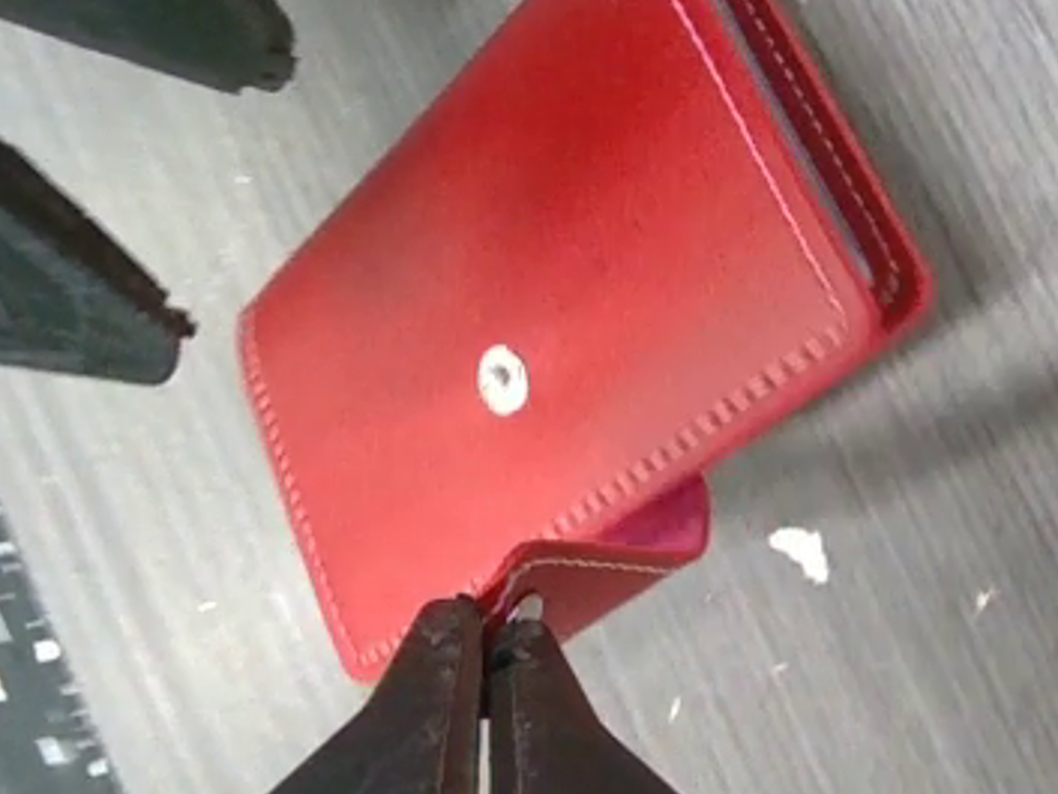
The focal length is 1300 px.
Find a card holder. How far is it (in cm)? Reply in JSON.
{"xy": [612, 262], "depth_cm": 16.6}
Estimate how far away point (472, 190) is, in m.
0.182
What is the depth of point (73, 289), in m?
0.156
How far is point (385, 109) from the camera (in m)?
0.220
